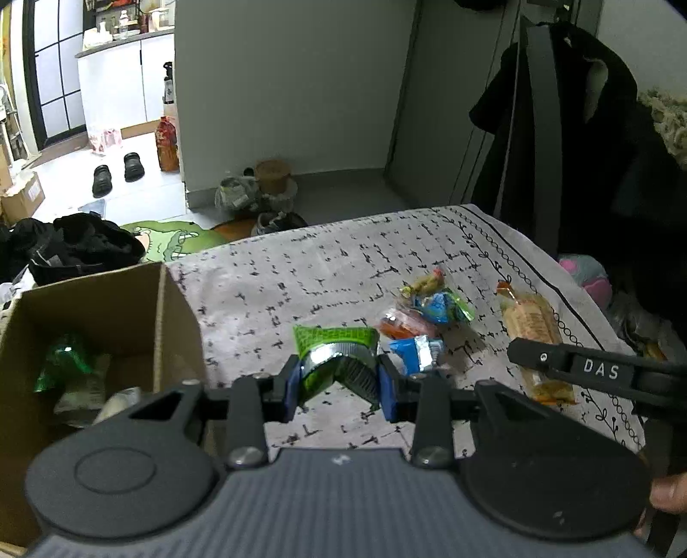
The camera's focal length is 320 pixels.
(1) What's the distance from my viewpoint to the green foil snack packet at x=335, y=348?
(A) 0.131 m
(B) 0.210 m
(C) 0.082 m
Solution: (A) 0.131 m
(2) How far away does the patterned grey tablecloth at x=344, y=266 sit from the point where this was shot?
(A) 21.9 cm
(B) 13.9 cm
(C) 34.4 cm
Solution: (C) 34.4 cm
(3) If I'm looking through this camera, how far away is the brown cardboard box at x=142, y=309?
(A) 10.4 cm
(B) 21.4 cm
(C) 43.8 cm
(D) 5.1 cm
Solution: (B) 21.4 cm
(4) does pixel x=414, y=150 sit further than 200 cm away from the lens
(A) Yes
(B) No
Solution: (B) No
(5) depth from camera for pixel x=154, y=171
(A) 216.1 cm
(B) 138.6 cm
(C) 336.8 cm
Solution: (B) 138.6 cm
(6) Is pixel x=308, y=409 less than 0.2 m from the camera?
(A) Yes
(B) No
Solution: (B) No
